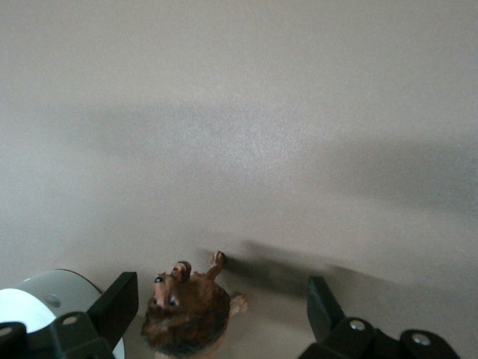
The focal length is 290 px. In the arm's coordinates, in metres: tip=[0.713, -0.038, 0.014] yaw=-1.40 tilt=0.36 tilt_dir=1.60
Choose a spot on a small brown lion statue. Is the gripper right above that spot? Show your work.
Small brown lion statue: at (190, 318)
Going straight down, the gripper lands at: (223, 292)
Error right in the image ≈ 0.007 m (as if seen from straight overhead; perspective puts the point's pixel left of the landing spot)
Error up in the image ≈ 0.009 m (as if seen from straight overhead; perspective puts the point's pixel below the landing spot)
Image right, in the arm's axes = (cos(yaw), sin(yaw)) = (cos(-1.40), sin(-1.40)) = (0.170, -0.985)
Image up, in the arm's axes = (-sin(yaw), cos(yaw)) = (0.985, 0.170)
Move = error right · image right + error up · image up = 0.007 · (0.170, -0.985) + 0.009 · (0.985, 0.170) = (0.010, -0.005) m
New position = tip + move = (0.713, -0.038) + (0.010, -0.005) = (0.723, -0.043) m
Distance to move = √(0.010² + (-0.005)²) = 0.011 m
Lined up (within 0.02 m)? 0.011 < 0.02, so yes
